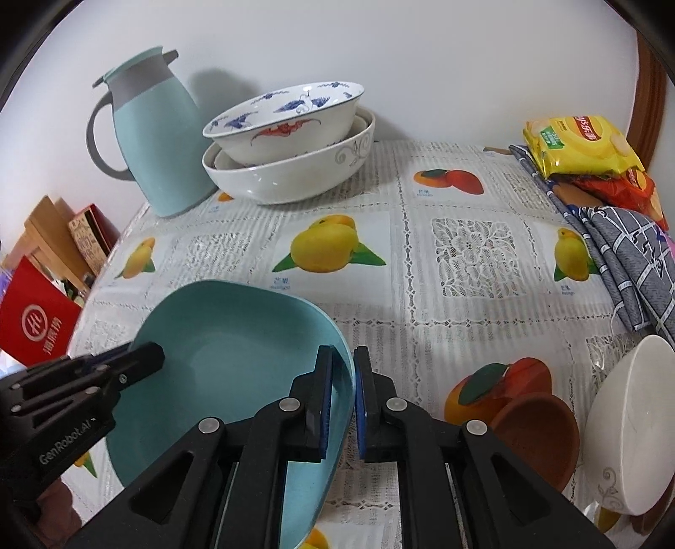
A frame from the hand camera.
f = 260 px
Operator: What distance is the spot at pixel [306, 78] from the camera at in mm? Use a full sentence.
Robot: The photo places the spot at pixel [306, 78] at a depth of 275 millimeters.
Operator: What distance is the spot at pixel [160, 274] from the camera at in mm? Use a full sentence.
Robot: The photo places the spot at pixel [160, 274] at a depth of 229 millimeters.
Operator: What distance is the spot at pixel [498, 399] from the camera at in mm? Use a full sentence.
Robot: The photo places the spot at pixel [498, 399] at a depth of 130 millimeters.
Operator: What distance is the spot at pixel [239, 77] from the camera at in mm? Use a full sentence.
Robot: The photo places the spot at pixel [239, 77] at a depth of 263 millimeters.
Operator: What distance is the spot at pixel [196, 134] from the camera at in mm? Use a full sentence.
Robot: The photo places the spot at pixel [196, 134] at a depth of 255 millimeters.
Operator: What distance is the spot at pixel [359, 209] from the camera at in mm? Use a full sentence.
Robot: The photo places the spot at pixel [359, 209] at a depth of 240 millimeters.
